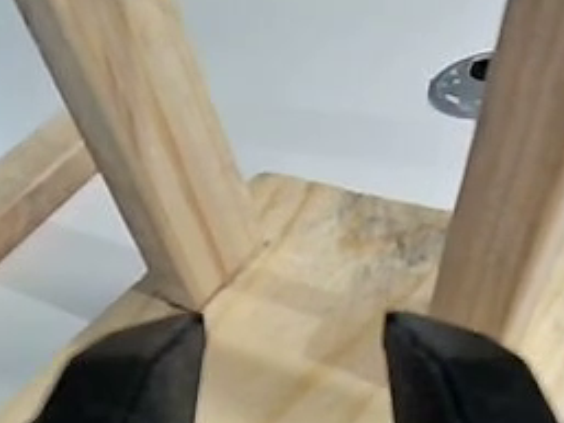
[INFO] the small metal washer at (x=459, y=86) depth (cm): 32
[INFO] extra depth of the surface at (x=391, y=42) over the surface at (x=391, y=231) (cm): 17
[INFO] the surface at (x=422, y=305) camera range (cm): 18
